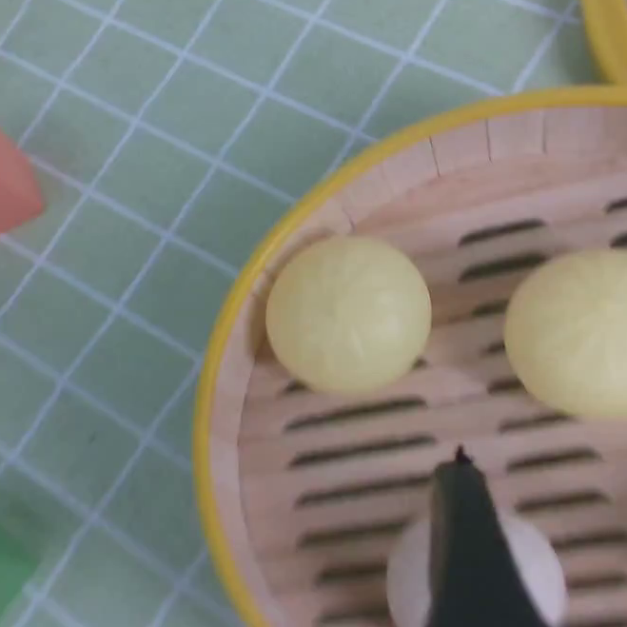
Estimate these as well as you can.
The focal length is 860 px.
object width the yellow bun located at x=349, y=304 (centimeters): 5
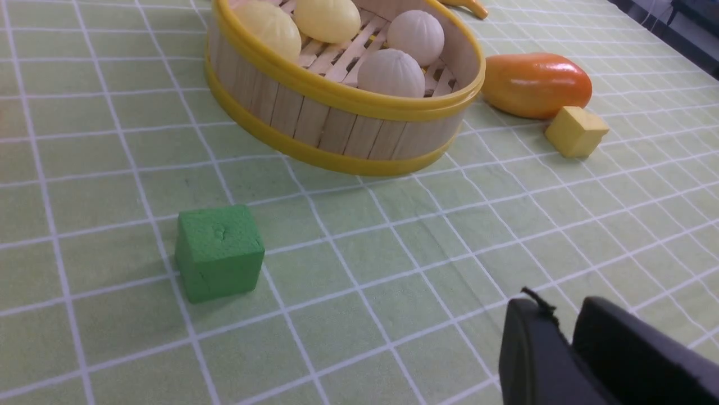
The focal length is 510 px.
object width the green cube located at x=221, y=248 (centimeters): 5
